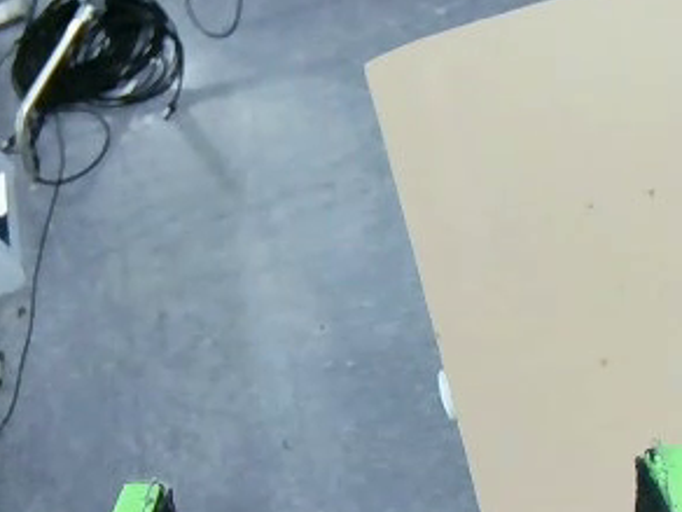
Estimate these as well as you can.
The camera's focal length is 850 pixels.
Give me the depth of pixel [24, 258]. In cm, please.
168.3 centimetres
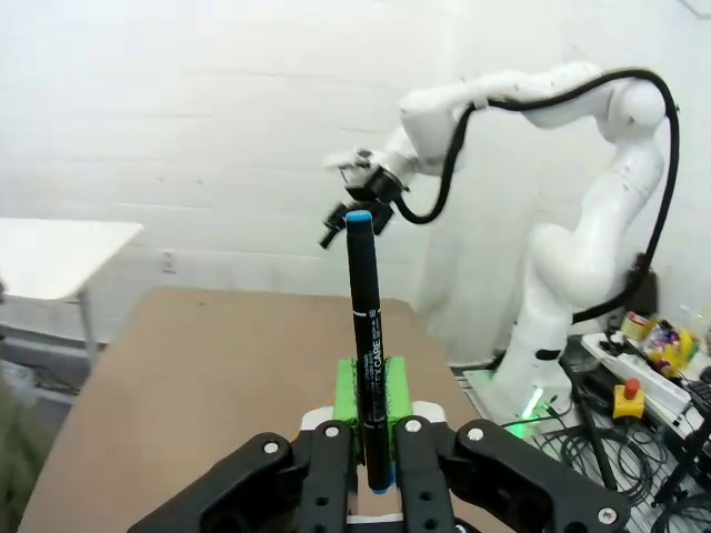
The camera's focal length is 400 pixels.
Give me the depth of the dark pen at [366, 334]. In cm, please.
12.4 centimetres
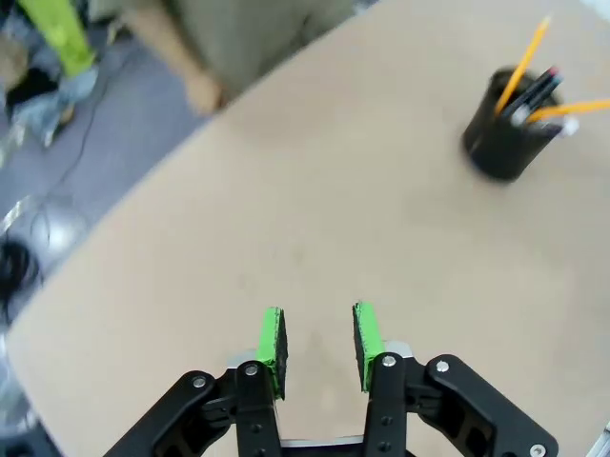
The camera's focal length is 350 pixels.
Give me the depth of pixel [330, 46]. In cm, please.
40.2 centimetres
